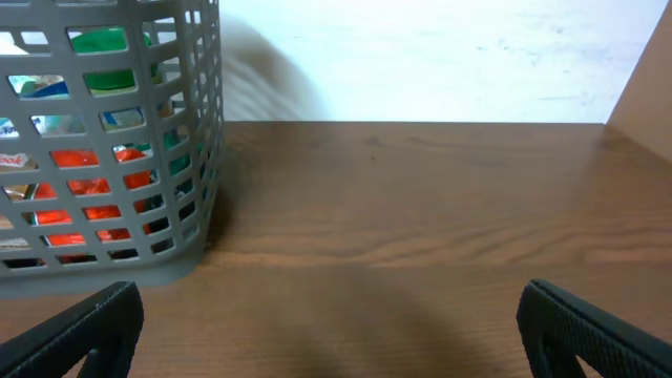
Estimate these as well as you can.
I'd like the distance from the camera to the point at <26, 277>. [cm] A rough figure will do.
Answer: Approximately 26 cm.
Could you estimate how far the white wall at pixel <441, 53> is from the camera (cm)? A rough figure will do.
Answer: Approximately 56 cm.
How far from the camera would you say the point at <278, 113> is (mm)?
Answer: Approximately 611 mm.
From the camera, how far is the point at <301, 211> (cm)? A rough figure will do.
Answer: Approximately 40 cm.
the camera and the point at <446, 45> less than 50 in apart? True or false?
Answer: True.
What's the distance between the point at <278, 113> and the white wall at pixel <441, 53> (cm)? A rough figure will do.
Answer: Approximately 30 cm.
